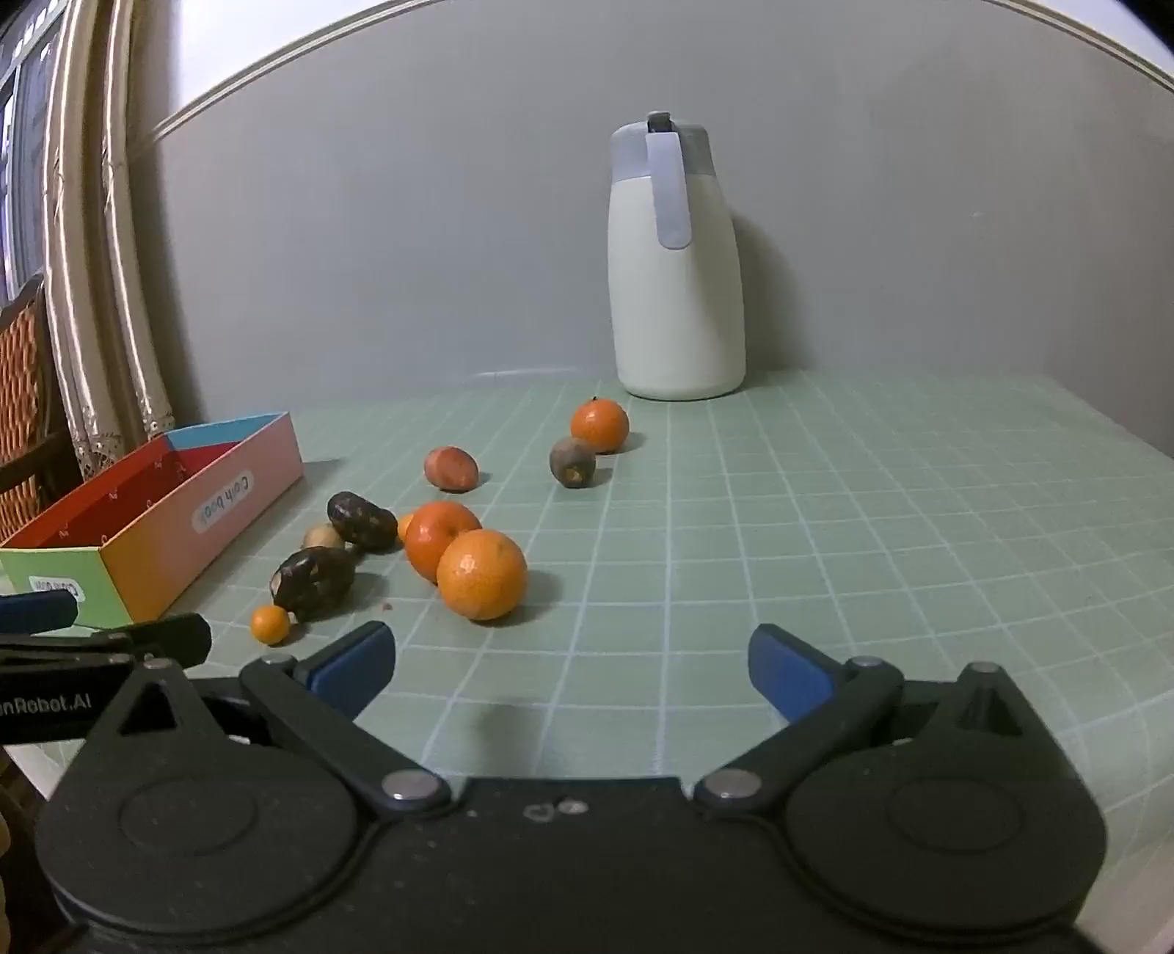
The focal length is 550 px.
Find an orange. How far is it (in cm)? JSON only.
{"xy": [483, 568], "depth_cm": 21.8}
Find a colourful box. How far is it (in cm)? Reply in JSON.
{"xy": [128, 541], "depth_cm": 23.0}
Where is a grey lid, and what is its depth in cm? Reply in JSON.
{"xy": [629, 147], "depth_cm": 41.3}
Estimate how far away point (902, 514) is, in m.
0.267
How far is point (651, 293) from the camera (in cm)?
45.2
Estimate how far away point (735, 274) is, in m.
0.456
